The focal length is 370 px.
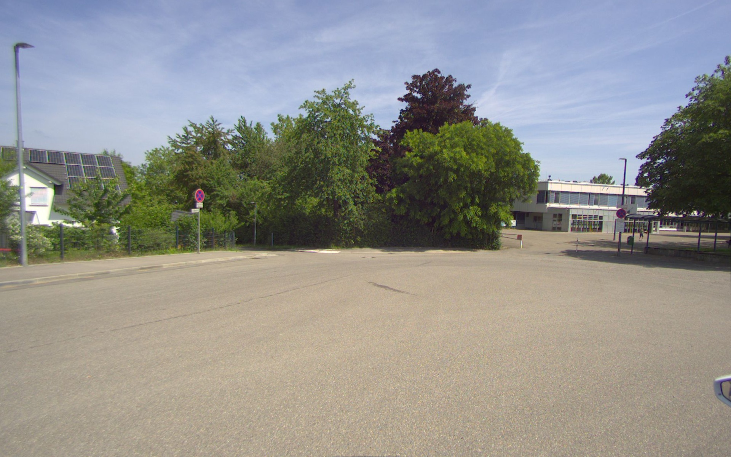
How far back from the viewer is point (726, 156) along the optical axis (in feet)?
70.3

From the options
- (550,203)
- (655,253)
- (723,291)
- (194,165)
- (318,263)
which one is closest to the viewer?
(723,291)

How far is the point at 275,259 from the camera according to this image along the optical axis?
53.8 ft

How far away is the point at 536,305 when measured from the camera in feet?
25.0

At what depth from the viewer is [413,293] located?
8.92m

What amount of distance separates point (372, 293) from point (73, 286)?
697 centimetres

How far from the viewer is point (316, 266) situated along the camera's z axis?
14025mm

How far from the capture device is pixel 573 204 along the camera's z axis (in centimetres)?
6499

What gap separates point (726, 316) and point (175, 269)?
46.2 feet

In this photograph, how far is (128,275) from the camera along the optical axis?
10554 millimetres

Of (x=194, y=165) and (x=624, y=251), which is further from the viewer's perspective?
(x=194, y=165)

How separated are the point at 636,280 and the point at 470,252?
12.2m

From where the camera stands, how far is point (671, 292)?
981 centimetres

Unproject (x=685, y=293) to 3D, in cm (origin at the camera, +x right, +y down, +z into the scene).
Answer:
(809, 154, 958)

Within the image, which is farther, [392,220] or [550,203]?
[550,203]

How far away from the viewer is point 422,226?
92.5 feet

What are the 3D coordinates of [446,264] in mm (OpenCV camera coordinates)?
(3419, 1387, 16445)

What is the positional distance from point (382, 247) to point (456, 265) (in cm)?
1065

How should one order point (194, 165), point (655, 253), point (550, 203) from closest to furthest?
point (655, 253), point (194, 165), point (550, 203)

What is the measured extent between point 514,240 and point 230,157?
35.9m

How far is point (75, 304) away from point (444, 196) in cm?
2195

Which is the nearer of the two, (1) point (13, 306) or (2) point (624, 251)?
(1) point (13, 306)

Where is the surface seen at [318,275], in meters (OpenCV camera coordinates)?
(-1.53, 1.30, 11.51)
